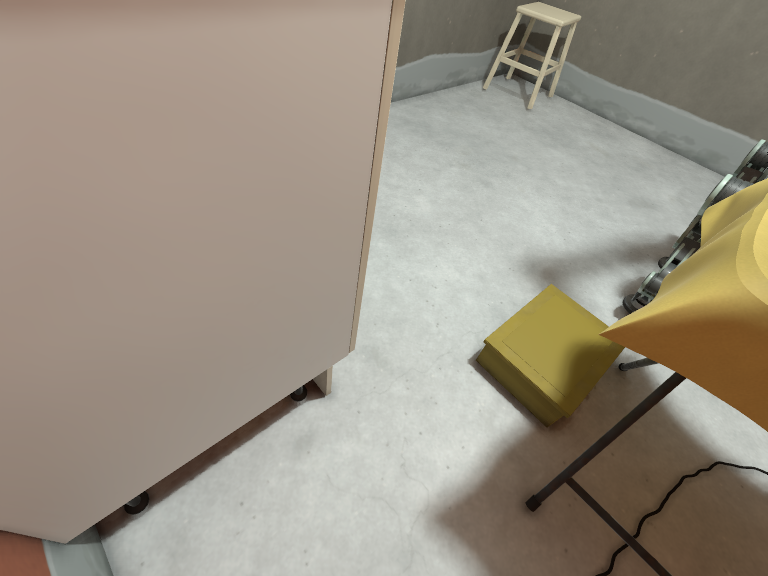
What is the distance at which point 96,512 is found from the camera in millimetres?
577

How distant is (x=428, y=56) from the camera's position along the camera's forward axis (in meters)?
2.072

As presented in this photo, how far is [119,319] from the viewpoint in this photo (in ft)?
1.230

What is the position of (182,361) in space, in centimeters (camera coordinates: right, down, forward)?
(-26.4, 9.6, 48.1)

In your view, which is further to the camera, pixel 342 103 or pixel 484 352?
pixel 484 352

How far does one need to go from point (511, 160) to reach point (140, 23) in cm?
187.6

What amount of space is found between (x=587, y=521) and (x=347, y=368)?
66.4 centimetres

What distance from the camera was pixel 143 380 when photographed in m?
0.456

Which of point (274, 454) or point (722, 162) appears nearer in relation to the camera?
point (274, 454)

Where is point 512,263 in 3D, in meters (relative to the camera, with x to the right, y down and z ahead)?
(0.478, -0.091, 1.364)

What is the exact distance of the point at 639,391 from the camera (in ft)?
3.539

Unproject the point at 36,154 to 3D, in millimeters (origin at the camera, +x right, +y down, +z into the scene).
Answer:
(-234, -90, 247)

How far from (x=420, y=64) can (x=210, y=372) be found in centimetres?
211.7

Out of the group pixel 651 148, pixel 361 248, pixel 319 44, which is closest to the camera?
pixel 319 44

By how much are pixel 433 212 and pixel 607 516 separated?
110.8 cm

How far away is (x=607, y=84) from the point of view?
2299 mm

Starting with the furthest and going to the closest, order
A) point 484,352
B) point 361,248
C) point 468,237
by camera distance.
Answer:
point 468,237
point 484,352
point 361,248

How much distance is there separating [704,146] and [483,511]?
2.421 meters

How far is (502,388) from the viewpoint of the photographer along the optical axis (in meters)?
1.024

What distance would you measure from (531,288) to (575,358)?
1.192 ft

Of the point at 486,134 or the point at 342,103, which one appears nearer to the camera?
the point at 342,103

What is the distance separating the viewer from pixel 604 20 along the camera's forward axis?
7.125 feet

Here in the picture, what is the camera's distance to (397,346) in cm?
106.5
